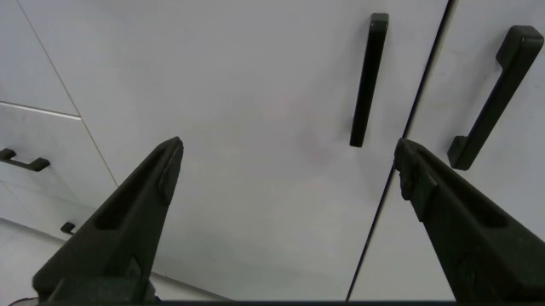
The distance from the camera to the spot at pixel [363, 263] is 14.3 inches.
The distance from the camera to the spot at pixel [232, 209] is 15.5 inches.
Comparing the spot at pixel [363, 282] with the spot at pixel [315, 59], the nearer to the camera is the spot at pixel [315, 59].
From the lens, the spot at pixel [130, 147] is about 15.0 inches away.
The distance between the lens and the spot at pixel [354, 17] is 7.7 inches.
Straight-line distance, the spot at pixel [130, 147] to the spot at pixel [354, 17]: 12.7 inches.
